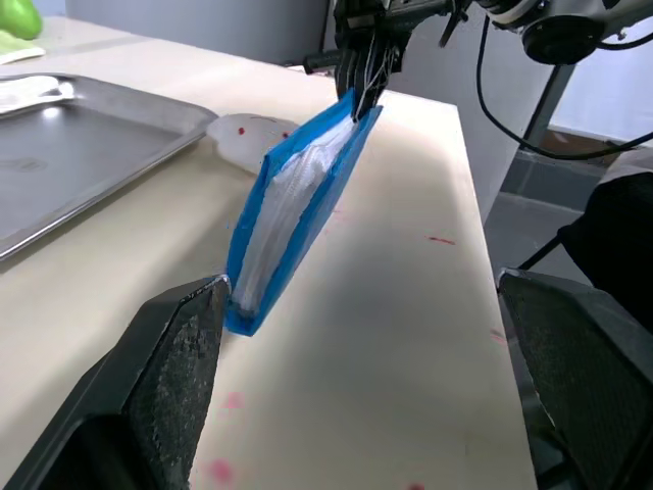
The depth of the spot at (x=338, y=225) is 12 in.
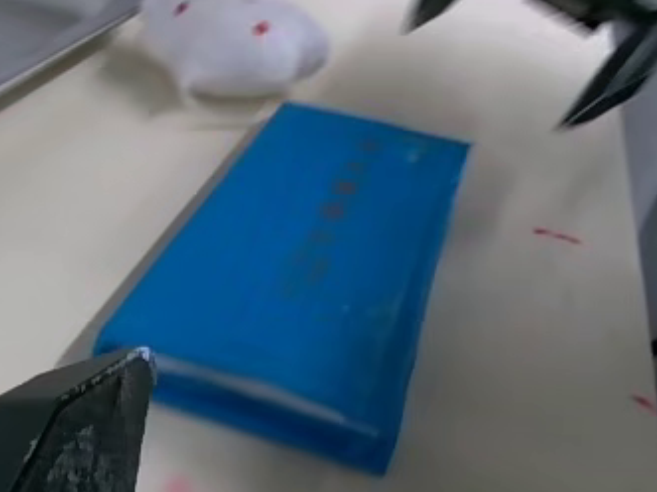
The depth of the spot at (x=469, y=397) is 9 in.
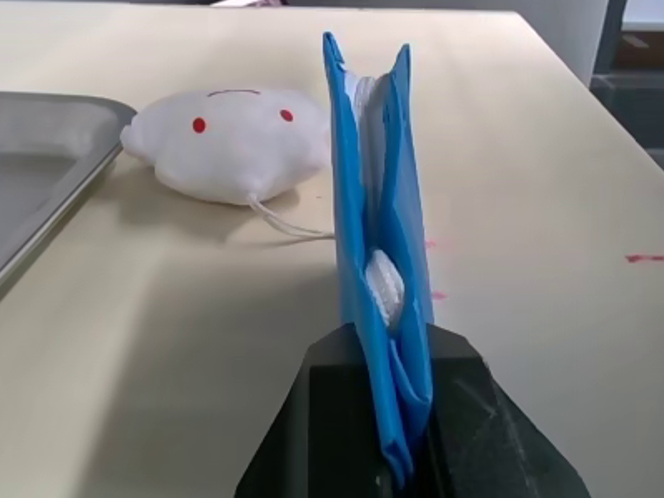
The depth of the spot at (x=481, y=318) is 9 in.
